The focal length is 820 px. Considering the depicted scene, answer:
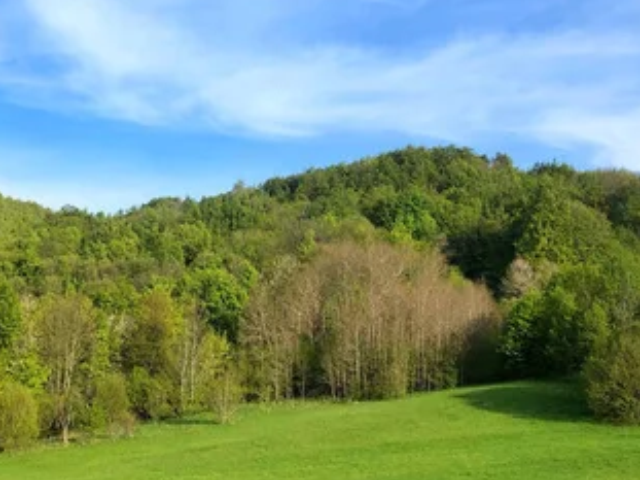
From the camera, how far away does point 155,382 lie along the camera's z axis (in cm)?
7997

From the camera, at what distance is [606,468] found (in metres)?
40.4

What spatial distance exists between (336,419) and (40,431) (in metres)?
25.1

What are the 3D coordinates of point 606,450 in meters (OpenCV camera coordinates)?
(14.73, 10.80, 46.47)

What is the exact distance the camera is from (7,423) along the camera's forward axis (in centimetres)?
6224

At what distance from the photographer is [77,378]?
249 ft

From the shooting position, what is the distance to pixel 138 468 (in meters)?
49.8

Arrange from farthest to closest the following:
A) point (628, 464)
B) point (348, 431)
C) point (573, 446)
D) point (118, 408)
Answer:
point (118, 408), point (348, 431), point (573, 446), point (628, 464)

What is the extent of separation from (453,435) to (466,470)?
13596 mm

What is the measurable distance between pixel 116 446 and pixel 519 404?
100ft

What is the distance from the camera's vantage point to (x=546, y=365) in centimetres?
8243

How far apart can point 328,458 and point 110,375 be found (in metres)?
31.3

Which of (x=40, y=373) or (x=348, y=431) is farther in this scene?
(x=40, y=373)

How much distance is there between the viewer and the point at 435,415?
211 feet

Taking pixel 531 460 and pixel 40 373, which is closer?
pixel 531 460

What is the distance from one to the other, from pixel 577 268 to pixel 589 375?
23.1 metres

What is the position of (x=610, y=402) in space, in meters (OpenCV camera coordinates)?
(18.93, 10.55, 58.51)

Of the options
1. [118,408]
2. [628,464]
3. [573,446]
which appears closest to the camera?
[628,464]

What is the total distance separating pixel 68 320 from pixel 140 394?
34.2 ft

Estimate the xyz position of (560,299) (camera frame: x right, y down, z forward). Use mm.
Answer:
(21544, 5187, 78738)

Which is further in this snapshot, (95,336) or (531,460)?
(95,336)

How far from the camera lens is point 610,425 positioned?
5735cm

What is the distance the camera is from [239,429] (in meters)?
65.2
